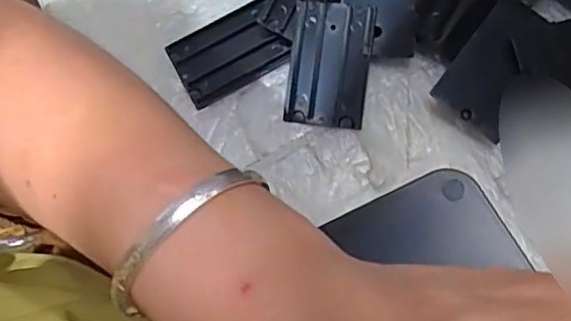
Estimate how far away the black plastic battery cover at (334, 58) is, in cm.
27.2
